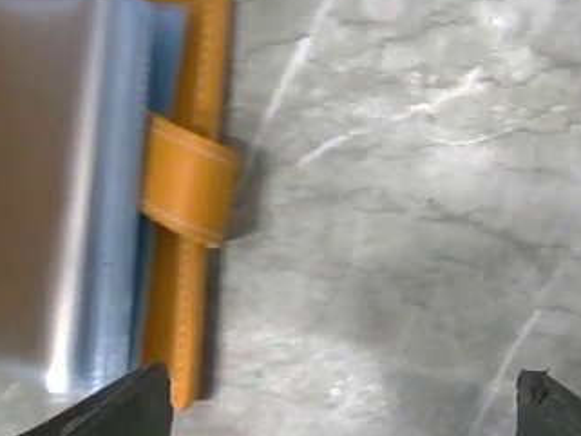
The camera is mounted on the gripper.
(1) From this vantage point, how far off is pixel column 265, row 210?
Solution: ~18.8 cm
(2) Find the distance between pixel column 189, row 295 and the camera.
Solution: ~19.0 cm
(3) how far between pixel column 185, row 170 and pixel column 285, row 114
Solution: ~2.6 cm
